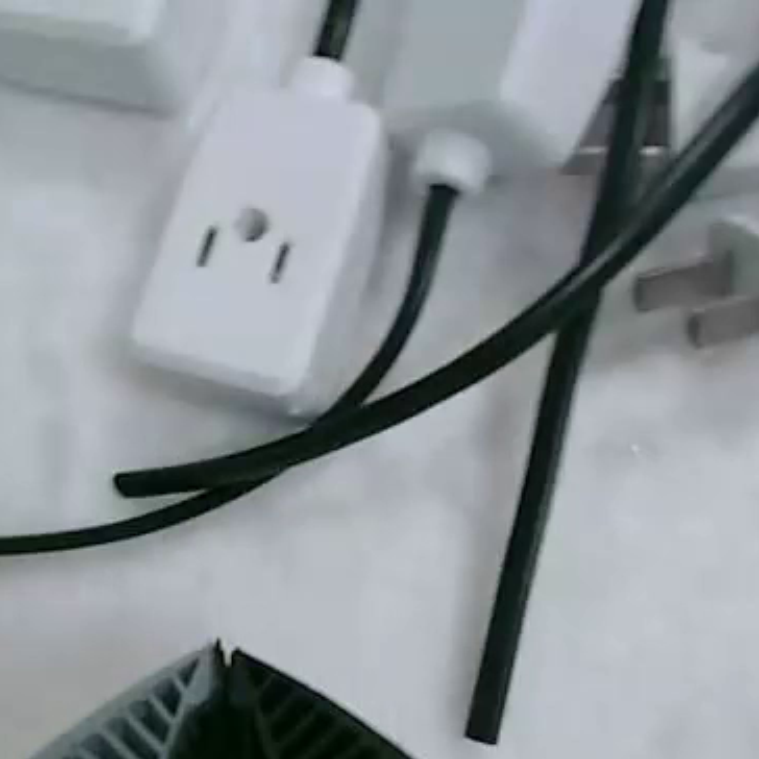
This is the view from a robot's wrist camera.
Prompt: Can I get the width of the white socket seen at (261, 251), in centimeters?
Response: ~2.9 cm

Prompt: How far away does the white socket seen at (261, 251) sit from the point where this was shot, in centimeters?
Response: ~12.5 cm

